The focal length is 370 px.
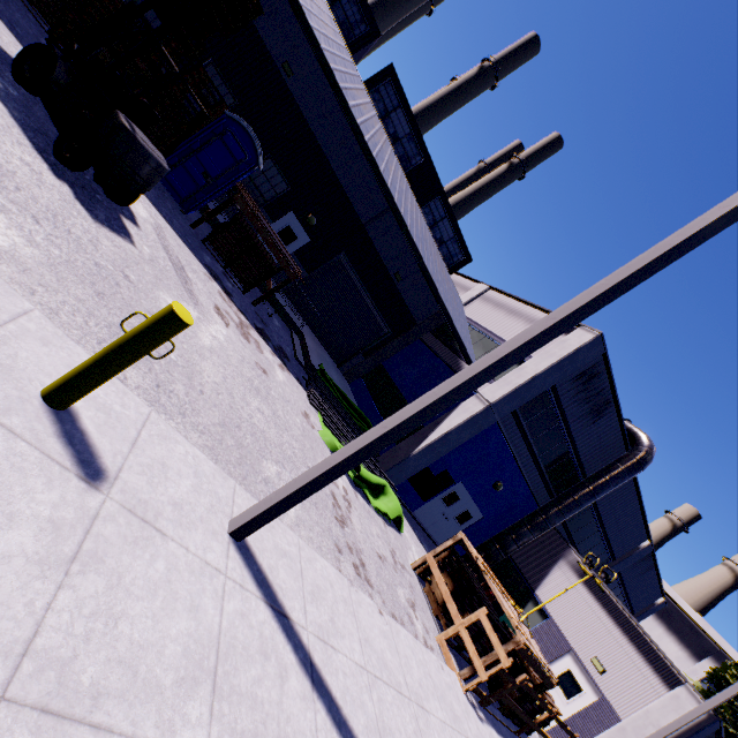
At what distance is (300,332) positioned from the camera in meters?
15.9

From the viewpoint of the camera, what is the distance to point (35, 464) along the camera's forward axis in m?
2.39

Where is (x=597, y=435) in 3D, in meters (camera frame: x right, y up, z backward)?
(10.46, -3.03, -16.86)

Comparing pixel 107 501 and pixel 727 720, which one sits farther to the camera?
pixel 727 720

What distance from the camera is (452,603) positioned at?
9195mm

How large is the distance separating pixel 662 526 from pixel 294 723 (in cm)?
6631

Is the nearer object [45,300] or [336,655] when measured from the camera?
[45,300]

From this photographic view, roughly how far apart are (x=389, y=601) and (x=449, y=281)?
14.4 m

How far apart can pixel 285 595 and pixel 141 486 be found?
201cm

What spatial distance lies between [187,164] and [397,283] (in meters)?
11.1

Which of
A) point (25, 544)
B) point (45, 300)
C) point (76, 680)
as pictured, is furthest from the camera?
point (45, 300)

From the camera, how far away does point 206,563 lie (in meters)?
3.24

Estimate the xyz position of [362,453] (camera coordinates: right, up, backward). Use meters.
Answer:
(-0.06, -0.86, -3.72)

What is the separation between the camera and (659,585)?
81.9 ft

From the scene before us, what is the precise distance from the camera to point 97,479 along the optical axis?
2746 mm

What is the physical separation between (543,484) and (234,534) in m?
17.1

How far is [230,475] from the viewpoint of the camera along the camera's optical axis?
15.5ft

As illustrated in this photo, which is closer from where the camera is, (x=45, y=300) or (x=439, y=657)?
(x=45, y=300)

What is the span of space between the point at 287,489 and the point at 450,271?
69.5 ft

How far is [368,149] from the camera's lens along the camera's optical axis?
1076cm

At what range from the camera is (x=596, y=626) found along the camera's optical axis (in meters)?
14.2

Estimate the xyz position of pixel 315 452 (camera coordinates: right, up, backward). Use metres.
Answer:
(-1.26, -1.96, -8.64)

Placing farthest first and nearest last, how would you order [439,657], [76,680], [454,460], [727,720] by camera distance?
1. [727,720]
2. [454,460]
3. [439,657]
4. [76,680]
